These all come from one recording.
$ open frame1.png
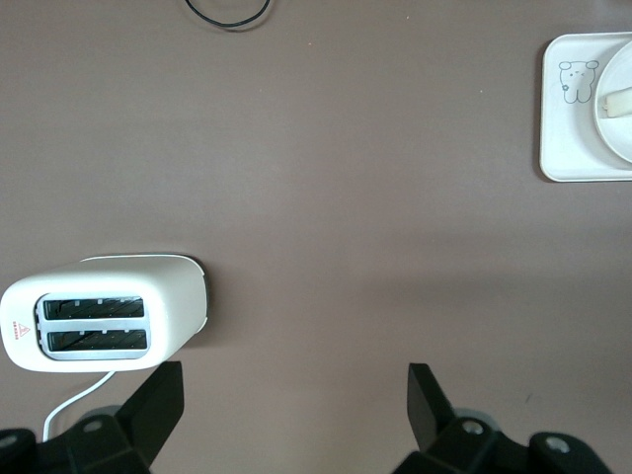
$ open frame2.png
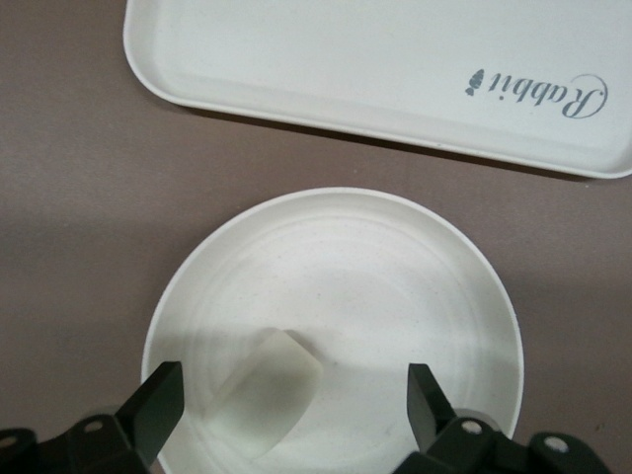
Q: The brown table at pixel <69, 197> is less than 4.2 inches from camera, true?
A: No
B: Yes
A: A
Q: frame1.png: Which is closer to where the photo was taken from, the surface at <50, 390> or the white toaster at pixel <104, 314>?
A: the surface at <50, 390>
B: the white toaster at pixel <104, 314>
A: B
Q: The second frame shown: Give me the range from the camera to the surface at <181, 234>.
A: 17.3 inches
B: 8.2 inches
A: B
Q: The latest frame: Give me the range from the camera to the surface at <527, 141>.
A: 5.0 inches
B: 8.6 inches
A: B
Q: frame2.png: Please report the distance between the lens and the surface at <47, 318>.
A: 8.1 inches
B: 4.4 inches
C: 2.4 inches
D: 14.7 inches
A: A
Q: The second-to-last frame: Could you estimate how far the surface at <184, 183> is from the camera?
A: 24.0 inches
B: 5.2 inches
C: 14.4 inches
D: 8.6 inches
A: A
